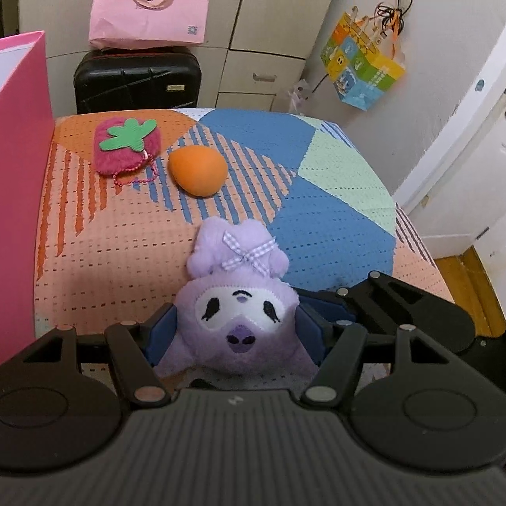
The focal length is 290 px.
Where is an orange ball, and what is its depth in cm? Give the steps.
Position in the image: (198, 169)
Edges: (168, 171), (228, 171)
Apparent size = 228 − 168 = 60 px
Real size ≈ 4.9 cm
Distance = focal length × real size ÷ apparent size = 290 × 4.9 ÷ 60 = 23.7 cm
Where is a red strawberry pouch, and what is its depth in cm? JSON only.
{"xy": [126, 146], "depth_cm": 20.9}
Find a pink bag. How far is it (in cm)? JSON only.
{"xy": [148, 21], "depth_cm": 58.1}
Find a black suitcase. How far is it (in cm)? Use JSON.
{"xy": [136, 84], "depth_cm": 65.5}
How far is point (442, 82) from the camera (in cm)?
50.5
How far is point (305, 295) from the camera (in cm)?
17.8
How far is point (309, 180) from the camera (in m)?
0.287
